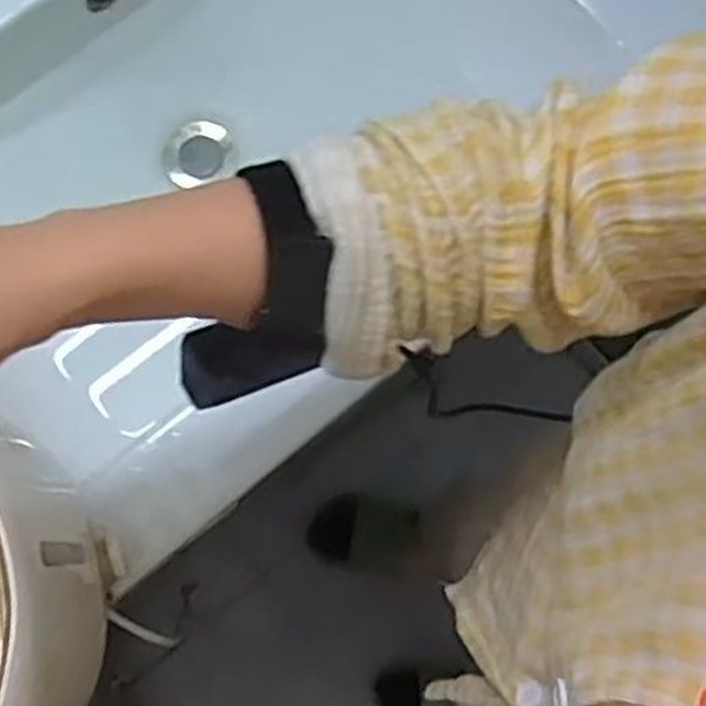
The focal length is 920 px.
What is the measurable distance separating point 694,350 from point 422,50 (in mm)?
456

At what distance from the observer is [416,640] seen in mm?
1353

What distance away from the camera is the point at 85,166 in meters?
0.736

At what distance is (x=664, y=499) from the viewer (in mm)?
361

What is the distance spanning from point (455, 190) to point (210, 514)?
289 mm

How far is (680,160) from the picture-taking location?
305 mm

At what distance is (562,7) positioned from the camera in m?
0.696

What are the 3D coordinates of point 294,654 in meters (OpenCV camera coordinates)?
(-0.088, 0.431, 1.320)

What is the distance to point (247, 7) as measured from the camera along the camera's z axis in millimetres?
708

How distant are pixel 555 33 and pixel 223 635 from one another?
921mm

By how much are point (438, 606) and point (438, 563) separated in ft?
0.204

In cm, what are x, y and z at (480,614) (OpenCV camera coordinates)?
(7.1, 15.3, 55.7)

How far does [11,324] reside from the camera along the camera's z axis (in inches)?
11.76

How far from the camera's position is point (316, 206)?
332mm

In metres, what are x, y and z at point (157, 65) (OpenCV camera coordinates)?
(-0.156, -0.227, 0.714)

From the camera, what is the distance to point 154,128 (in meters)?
0.751

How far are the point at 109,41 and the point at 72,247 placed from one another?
0.420 m
